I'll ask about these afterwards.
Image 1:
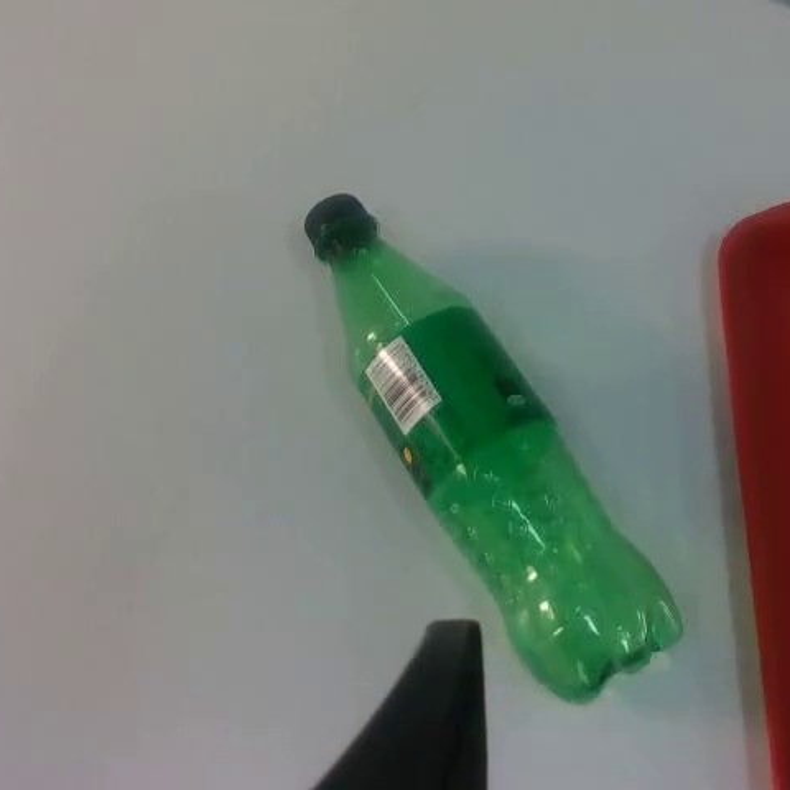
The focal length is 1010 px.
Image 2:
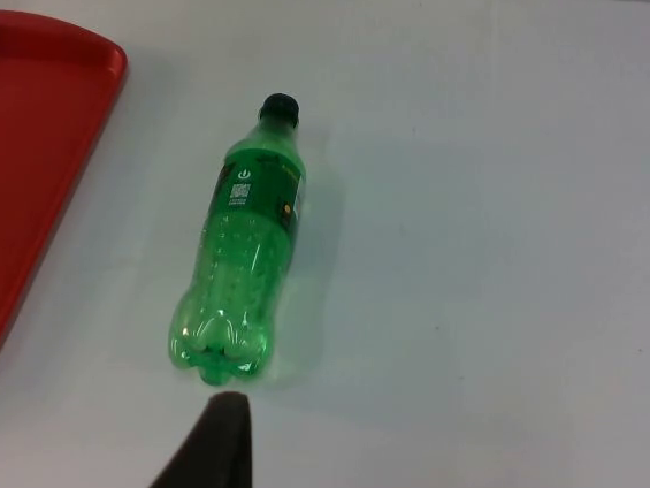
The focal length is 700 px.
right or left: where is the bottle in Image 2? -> left
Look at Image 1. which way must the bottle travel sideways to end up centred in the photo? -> left
